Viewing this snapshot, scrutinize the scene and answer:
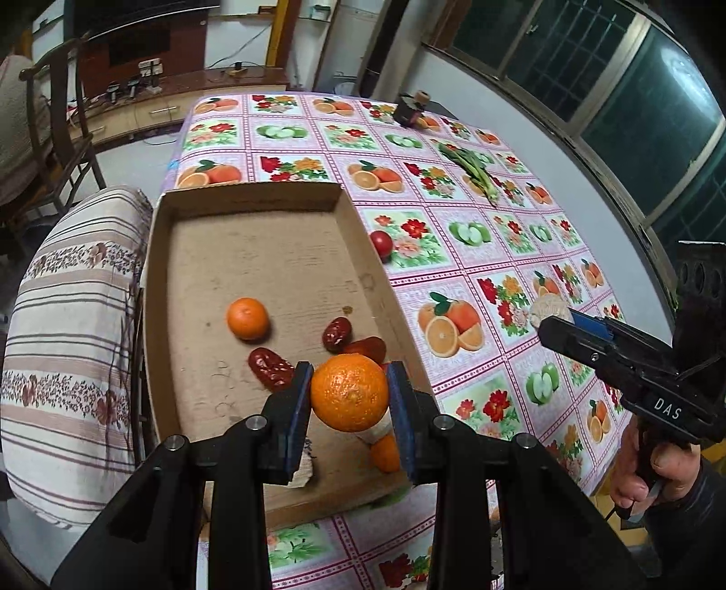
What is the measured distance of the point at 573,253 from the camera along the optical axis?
48.9cm

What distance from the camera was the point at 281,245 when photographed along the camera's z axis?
28.3cm

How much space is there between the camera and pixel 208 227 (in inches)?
10.40

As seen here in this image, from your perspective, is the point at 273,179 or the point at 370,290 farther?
the point at 273,179

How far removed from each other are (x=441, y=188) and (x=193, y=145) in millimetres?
409

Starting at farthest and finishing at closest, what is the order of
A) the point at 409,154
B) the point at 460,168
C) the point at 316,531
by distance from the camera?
the point at 460,168, the point at 409,154, the point at 316,531

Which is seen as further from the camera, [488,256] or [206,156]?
[488,256]

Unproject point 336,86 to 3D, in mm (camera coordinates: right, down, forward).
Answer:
(-109, -1840, 1936)

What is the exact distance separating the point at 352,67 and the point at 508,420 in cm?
264.1

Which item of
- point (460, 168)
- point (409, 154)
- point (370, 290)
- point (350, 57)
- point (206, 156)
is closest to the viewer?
point (370, 290)

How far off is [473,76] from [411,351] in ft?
6.48

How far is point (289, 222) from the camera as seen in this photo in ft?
0.99

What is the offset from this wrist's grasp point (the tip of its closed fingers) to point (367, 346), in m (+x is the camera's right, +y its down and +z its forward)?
(0.015, 0.006, 0.099)

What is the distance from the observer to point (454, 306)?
1.041 feet

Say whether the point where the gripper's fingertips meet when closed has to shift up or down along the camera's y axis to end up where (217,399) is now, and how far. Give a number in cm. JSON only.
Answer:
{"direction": "down", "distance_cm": 4.5}

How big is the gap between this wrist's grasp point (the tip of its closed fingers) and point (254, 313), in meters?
0.11

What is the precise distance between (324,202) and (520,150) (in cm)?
151.4

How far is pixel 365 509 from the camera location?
0.18 metres

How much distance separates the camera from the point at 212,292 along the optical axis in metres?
0.23

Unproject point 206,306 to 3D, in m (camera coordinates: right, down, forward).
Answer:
(-0.126, 0.007, 0.224)

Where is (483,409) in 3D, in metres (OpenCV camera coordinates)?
(0.145, 0.121, 0.261)

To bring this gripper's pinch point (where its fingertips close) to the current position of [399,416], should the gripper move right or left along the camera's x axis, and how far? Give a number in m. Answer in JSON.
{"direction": "right", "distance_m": 0.017}

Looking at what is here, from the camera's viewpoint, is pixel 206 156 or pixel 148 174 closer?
pixel 206 156

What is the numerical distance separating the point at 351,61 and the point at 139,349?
99.52 inches

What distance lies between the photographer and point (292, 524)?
13.4 centimetres

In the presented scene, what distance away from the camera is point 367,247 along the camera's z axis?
0.927 ft

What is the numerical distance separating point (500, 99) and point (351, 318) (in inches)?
69.28
